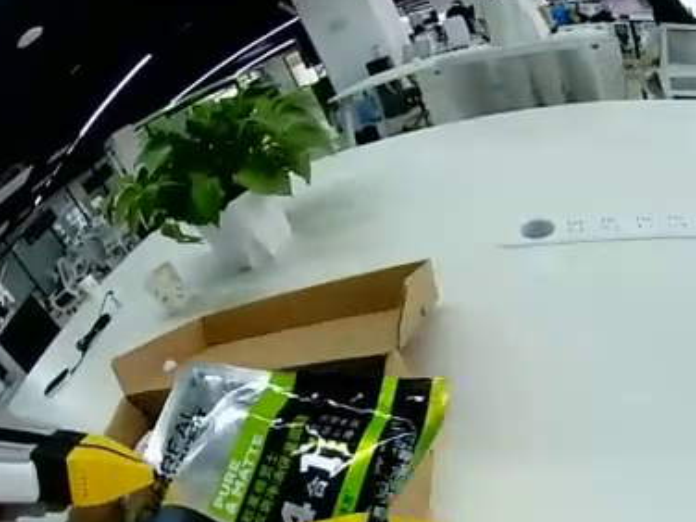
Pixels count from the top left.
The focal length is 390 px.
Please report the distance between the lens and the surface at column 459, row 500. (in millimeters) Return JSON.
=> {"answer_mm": 206}
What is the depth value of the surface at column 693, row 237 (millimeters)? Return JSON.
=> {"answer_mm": 291}
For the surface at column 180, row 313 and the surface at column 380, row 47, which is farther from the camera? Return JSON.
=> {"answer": "surface at column 380, row 47"}
